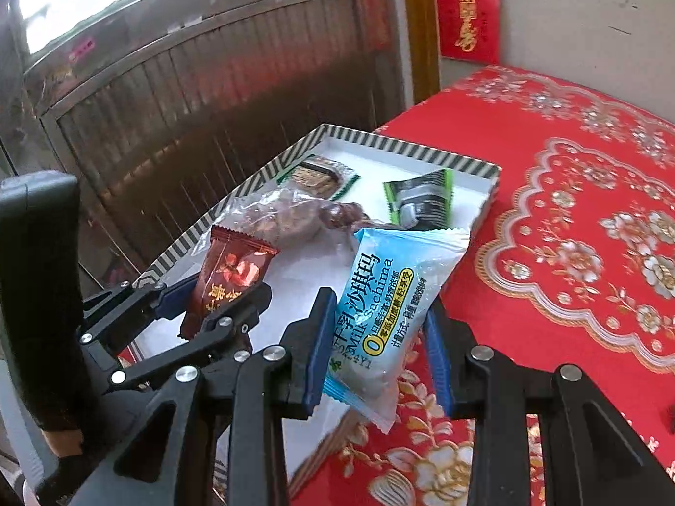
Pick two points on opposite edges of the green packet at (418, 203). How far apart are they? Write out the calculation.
True size ≈ 5.6 cm
Edges: (389, 210), (452, 197)
Size in the image = √((452 − 389)² + (210 − 197)²) = 64 px
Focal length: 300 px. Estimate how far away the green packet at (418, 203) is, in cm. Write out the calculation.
Depth = focal length × true size ÷ size in the image = 300 × 5.6 ÷ 64 = 26.2 cm
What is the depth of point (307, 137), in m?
0.344
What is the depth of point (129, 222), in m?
0.354
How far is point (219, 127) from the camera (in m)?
0.432
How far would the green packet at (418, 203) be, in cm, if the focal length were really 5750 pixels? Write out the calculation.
Depth = focal length × true size ÷ size in the image = 5750 × 5.6 ÷ 64 = 503.1 cm
